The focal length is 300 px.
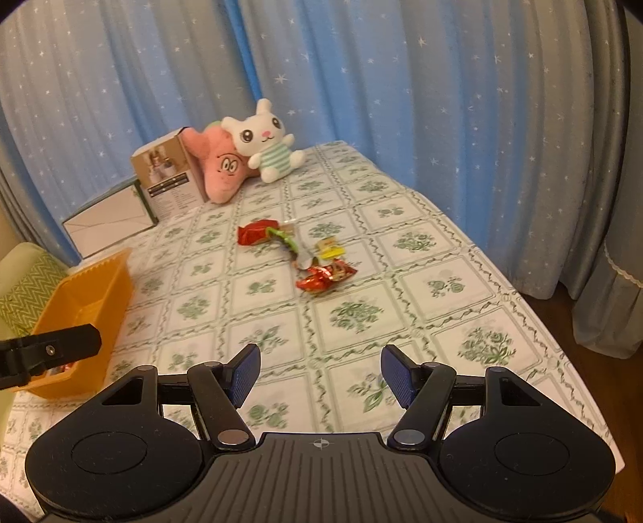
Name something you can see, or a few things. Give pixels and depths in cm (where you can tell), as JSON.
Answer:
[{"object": "red foil candy", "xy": [326, 278], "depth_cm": 32.4}, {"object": "green sofa cushion", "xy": [24, 290]}, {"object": "yellow candy", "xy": [330, 248], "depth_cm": 38.7}, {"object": "red packet", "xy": [253, 233], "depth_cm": 44.1}]

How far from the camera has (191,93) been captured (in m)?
0.726

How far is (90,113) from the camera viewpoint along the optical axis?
2.314 ft

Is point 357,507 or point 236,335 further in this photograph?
point 236,335

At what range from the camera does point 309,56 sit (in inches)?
24.69

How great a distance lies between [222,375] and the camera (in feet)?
0.306

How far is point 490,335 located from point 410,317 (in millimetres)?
82

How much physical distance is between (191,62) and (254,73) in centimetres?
21.7

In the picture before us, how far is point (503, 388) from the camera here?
0.243ft

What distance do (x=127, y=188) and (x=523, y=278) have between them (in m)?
1.422

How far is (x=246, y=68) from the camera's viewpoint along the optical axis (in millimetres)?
646

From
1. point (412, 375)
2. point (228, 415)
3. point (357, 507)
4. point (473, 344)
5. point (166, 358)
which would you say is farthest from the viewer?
point (166, 358)

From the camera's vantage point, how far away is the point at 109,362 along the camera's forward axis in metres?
0.332

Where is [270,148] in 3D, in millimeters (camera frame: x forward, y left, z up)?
(594, 106, 278)

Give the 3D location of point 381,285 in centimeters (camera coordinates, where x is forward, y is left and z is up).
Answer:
(32.7, -6.8, -0.8)

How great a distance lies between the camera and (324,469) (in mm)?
48

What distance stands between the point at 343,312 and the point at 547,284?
1153mm
